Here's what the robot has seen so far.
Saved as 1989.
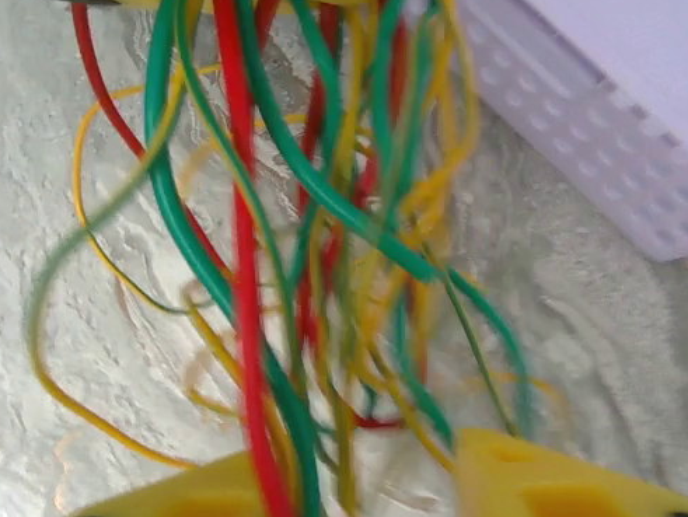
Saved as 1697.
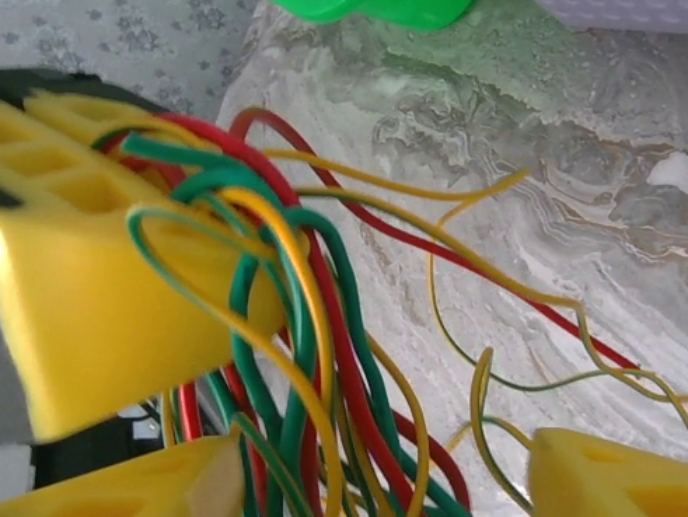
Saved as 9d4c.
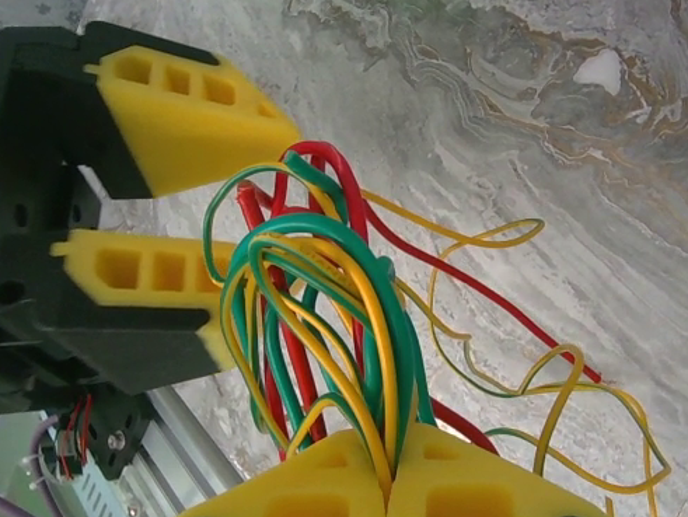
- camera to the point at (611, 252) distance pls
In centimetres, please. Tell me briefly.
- 21.9 cm from the camera.
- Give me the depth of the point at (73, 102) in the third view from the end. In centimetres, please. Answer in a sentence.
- The depth is 23.1 cm.
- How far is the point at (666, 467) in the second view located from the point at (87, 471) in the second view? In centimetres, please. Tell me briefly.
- Straight line: 42.2 cm.
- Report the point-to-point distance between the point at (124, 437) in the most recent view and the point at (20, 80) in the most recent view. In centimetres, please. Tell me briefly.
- Roughly 32.8 cm.
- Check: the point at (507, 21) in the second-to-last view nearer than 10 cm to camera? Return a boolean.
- False
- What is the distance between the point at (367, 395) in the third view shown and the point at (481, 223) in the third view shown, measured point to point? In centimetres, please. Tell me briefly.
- Roughly 19.2 cm.
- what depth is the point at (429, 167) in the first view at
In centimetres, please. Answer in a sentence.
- The camera is 24.7 cm from the point at (429, 167) in the first view.
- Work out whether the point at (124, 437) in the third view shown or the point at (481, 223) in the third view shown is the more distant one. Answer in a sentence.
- It would be the point at (124, 437) in the third view shown.
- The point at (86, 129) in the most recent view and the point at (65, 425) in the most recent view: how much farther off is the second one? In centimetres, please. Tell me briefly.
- 29.8 cm behind.
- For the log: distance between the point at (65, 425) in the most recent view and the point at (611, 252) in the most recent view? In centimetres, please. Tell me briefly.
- Straight line: 44.8 cm.
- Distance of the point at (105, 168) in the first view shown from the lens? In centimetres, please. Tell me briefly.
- Looks like 22.7 cm.
